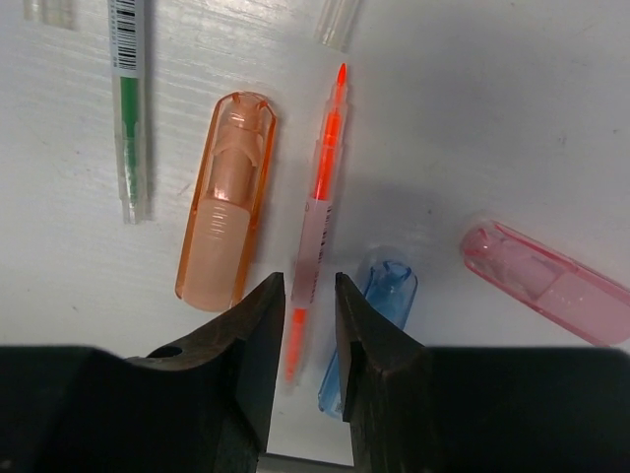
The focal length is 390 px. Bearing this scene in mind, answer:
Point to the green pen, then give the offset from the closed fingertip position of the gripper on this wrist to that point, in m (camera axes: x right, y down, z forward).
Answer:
(129, 147), offset (-0.063, -0.050, -0.014)

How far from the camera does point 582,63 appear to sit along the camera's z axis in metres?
0.125

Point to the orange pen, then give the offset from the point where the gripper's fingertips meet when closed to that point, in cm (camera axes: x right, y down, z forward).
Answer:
(332, 129), offset (0.9, -5.4, -1.8)

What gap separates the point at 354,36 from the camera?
0.398 ft

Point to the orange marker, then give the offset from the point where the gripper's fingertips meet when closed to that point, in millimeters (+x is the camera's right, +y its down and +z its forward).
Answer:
(226, 202), offset (-28, -30, -15)

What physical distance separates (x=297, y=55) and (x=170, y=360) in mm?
99

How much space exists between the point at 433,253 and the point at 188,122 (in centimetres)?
10.5

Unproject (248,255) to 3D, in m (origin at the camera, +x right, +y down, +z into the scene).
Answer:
(-0.029, 0.008, 0.147)

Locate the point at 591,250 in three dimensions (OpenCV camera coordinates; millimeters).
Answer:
(108, 7, 155)

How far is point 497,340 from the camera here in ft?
0.573

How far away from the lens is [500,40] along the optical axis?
12.2cm

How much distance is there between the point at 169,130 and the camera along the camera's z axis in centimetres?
13.4

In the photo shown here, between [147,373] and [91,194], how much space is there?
0.416 feet

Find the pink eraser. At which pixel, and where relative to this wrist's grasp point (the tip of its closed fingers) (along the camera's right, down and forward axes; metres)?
(546, 287), offset (0.094, 0.002, 0.002)

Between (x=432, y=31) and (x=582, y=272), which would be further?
(x=582, y=272)

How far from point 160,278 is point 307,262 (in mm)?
62

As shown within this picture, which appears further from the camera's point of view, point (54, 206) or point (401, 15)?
point (54, 206)

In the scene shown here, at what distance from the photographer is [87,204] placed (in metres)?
0.146

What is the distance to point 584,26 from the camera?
0.120m

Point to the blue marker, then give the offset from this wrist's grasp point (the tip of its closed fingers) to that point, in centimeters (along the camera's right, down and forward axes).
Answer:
[389, 287], offset (3.2, 0.2, 0.4)

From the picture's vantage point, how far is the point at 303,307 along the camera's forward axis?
6.49 inches

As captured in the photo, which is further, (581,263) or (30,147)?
(581,263)
